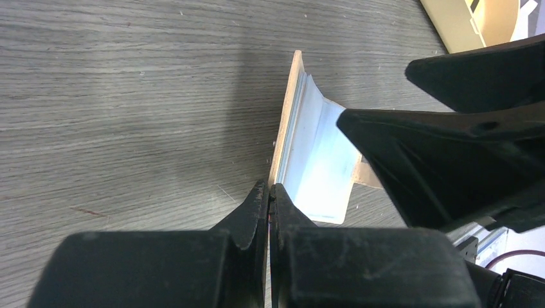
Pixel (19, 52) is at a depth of 12.4 cm.
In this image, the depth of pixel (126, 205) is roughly 16.0 cm.
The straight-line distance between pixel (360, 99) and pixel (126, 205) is 21.4 cm.
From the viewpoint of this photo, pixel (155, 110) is 16.1 cm away.
